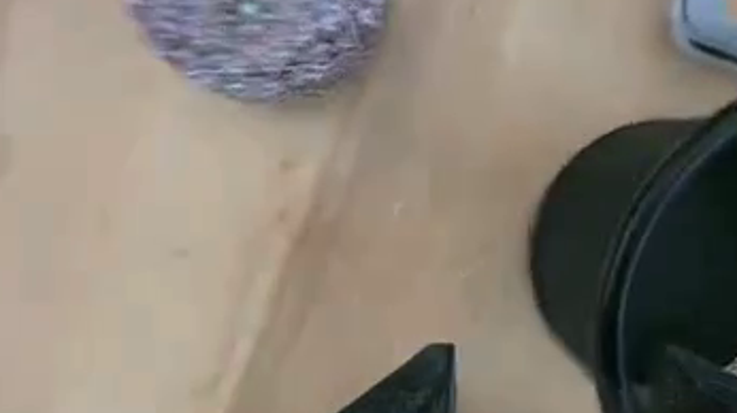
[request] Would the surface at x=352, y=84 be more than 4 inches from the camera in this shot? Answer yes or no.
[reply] Yes
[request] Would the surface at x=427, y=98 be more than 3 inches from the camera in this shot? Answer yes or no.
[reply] Yes
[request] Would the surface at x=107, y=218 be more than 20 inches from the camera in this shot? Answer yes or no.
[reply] No
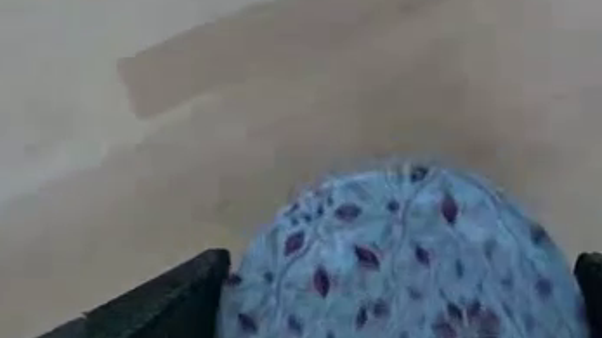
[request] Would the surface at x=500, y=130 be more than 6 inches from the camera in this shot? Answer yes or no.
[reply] No
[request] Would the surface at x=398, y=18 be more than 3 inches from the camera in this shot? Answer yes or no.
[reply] Yes
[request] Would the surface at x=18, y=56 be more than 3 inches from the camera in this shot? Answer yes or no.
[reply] Yes
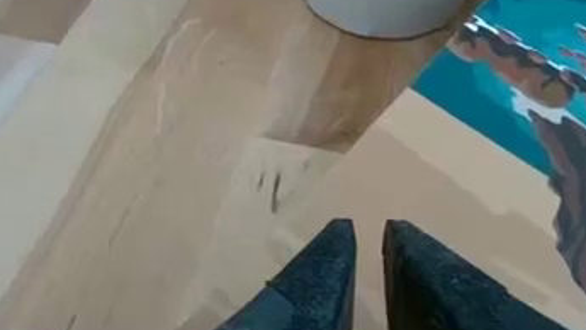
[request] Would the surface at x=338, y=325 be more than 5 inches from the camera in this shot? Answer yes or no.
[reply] No
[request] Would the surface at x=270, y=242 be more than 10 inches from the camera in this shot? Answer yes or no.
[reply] No
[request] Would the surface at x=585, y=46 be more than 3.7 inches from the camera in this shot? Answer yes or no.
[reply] Yes
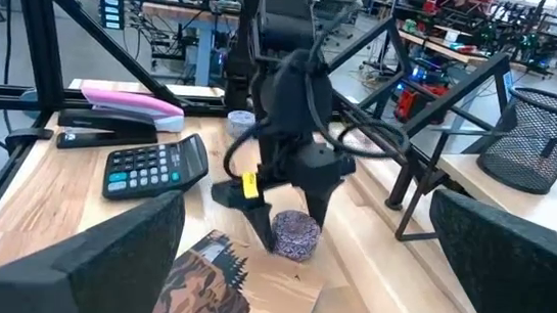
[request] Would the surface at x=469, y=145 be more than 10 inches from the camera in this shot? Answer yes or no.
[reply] Yes
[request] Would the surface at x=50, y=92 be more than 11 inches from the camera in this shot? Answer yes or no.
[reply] Yes
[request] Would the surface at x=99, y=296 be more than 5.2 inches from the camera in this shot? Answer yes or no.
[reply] No
